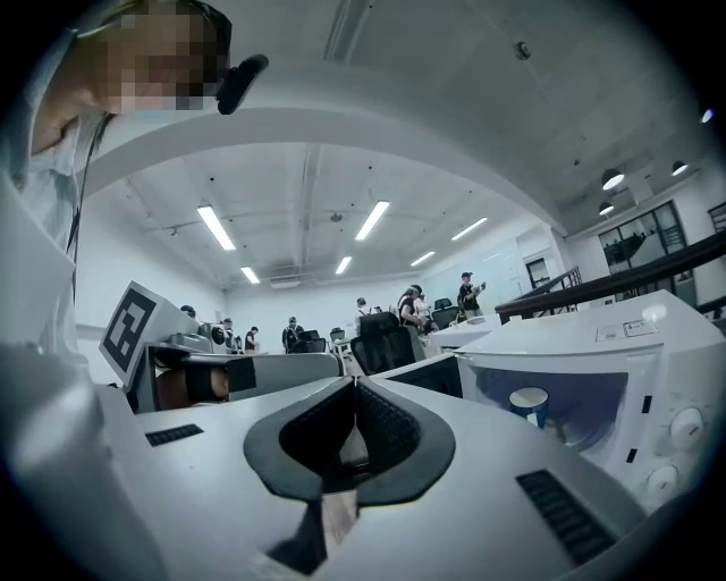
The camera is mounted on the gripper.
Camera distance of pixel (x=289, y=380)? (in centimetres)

9.3 cm

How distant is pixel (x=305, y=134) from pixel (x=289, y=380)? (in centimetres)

116.0 cm

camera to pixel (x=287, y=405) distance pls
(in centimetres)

6.6 cm

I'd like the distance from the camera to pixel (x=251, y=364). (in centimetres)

8.3 cm

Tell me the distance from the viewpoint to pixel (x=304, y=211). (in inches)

116.6 in

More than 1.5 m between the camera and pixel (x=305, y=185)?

Yes

